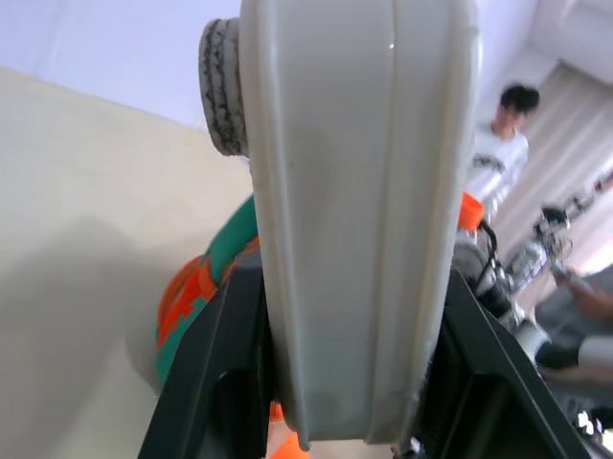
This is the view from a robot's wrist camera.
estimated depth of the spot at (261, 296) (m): 0.07
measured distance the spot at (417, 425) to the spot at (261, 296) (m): 0.04
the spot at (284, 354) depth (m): 0.06
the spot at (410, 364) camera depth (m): 0.06
